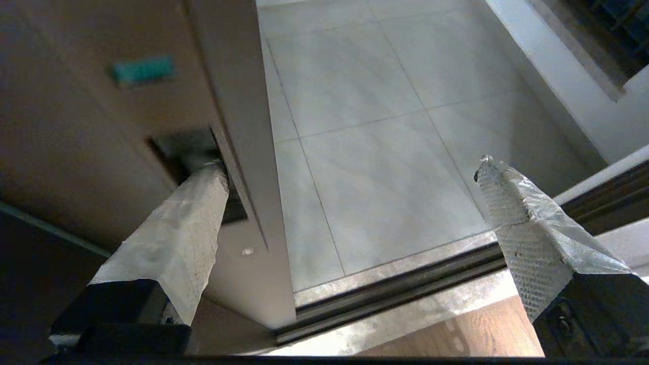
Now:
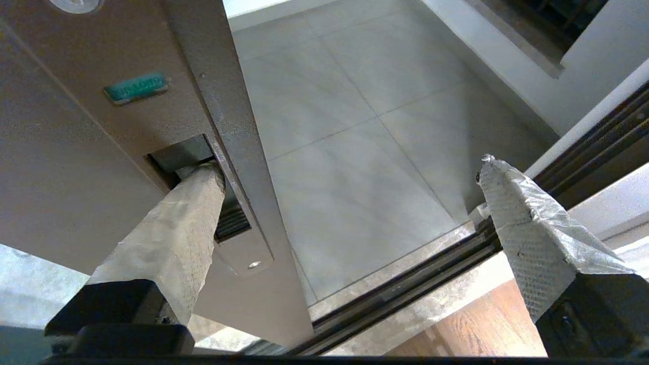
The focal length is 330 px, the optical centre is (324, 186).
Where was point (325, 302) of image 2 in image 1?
[352, 278]
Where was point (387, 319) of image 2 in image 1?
[411, 303]
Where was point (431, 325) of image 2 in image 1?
[451, 317]
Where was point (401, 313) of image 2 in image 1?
[425, 301]
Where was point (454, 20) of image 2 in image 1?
[518, 27]
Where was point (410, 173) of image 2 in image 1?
[449, 170]
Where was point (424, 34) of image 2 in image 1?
[483, 37]
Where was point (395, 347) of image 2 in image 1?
[414, 331]
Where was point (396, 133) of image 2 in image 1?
[441, 129]
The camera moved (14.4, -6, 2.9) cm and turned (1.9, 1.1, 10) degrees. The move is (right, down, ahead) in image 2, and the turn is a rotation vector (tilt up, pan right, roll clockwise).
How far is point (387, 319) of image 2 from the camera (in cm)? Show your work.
In image 1: (411, 303)
Lens distortion: small
Without the rotation = (411, 303) rotated by (-1.9, -1.1, -10) degrees = (425, 298)
Parallax in x = 425 - 387 = 38 px
Pixels from centre = 425 - 324 = 101 px
Depth = (focal length * move right - pixels from centre * move ahead) / parallax = (330 * 14.4 - 101 * 2.9) / 38 = (4752 - 292.9) / 38 = 4459.1 / 38 = 117.3 cm
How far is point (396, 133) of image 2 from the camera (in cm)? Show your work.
In image 1: (441, 129)
Lens distortion: small
Without the rotation = (441, 129) rotated by (-1.9, -1.1, -10) degrees = (423, 122)
Parallax in x = 423 - 396 = 27 px
Pixels from centre = 423 - 324 = 99 px
Depth = (focal length * move right - pixels from centre * move ahead) / parallax = (330 * 14.4 - 99 * 2.9) / 27 = (4752 - 287.1) / 27 = 4464.9 / 27 = 165.4 cm
